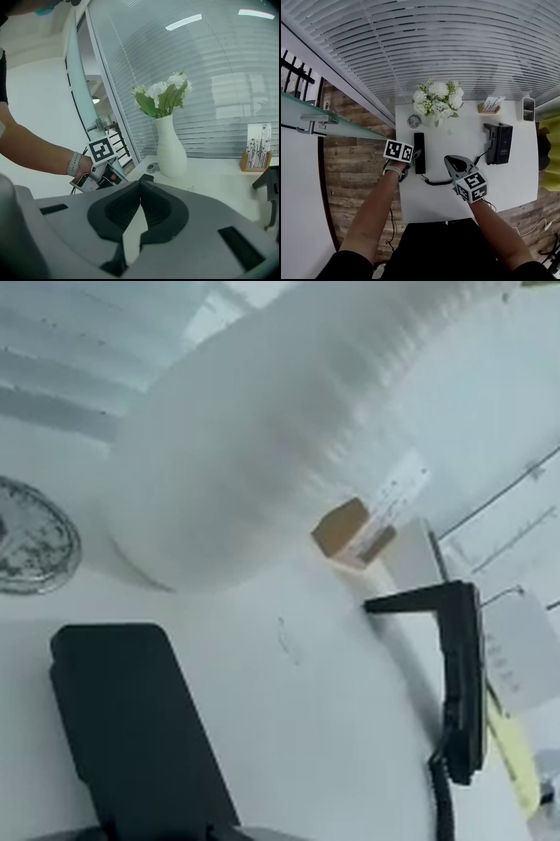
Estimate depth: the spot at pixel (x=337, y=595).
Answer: 37.9 centimeters.
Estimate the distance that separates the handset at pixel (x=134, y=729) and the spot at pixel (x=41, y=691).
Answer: 3.7 centimeters.
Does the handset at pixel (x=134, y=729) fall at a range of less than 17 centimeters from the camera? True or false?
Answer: True.
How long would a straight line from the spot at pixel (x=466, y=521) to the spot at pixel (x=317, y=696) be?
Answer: 76.5 centimeters.
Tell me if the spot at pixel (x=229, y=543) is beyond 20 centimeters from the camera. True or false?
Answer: False.
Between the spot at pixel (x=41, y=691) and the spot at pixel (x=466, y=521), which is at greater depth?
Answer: The spot at pixel (x=466, y=521).
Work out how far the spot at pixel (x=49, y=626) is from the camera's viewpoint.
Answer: 12.2 centimeters.
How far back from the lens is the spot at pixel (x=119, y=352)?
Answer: 22.3 centimeters.
